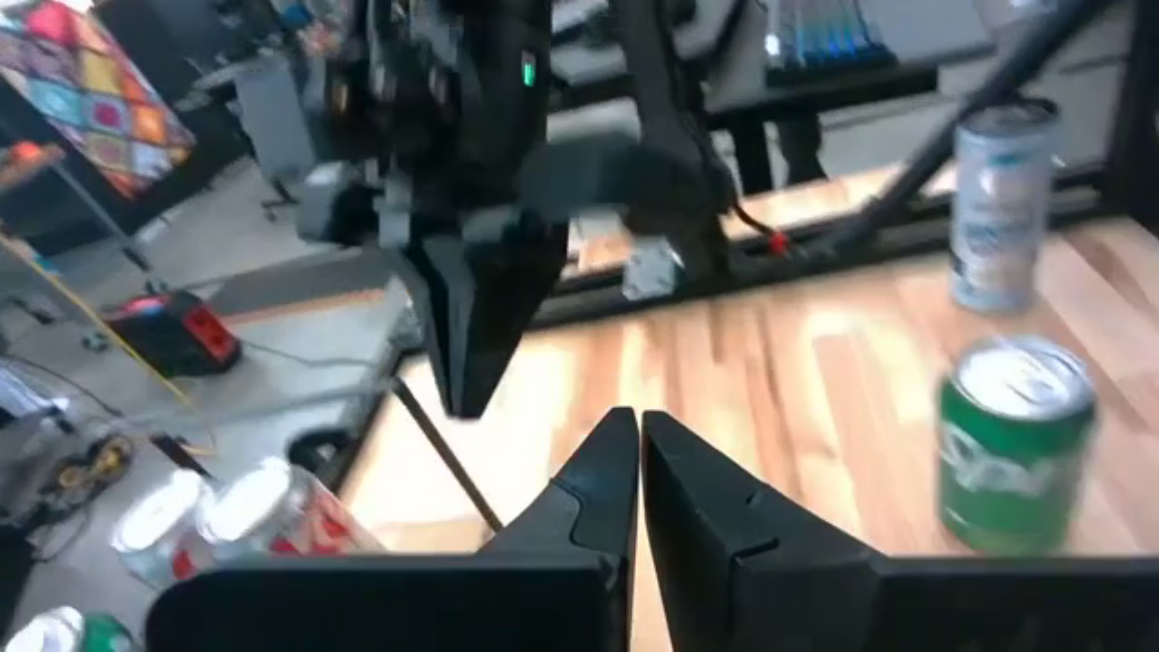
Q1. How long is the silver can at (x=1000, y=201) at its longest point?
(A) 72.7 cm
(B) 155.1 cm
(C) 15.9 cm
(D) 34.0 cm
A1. C

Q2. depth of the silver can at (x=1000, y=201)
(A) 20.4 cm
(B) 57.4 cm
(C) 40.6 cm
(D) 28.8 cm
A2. C

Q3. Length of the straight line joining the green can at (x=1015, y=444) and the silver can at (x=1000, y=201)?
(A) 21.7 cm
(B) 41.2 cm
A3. A

